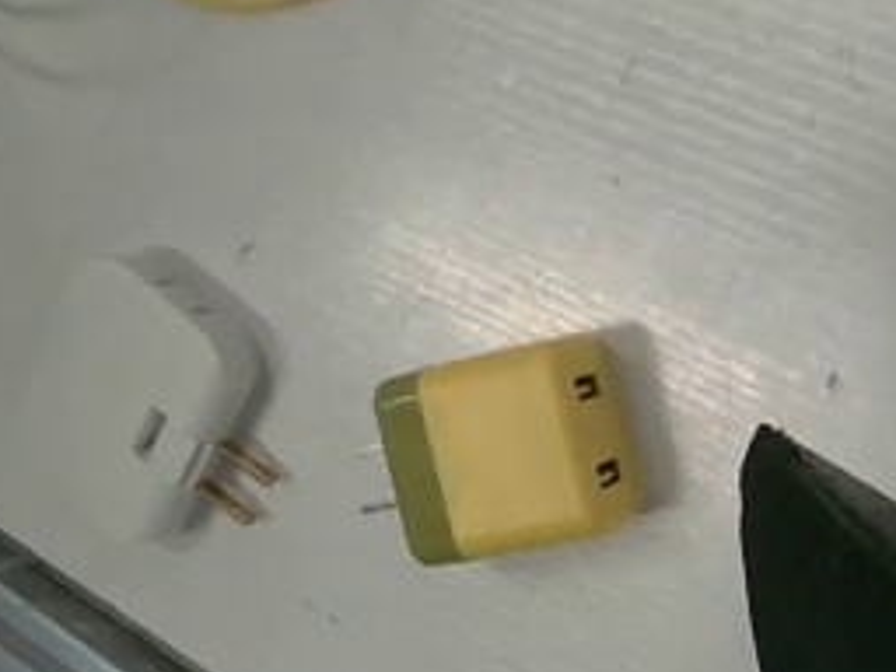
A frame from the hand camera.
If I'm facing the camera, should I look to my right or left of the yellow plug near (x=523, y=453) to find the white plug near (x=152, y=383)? right
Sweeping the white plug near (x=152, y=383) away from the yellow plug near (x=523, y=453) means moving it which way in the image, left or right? left
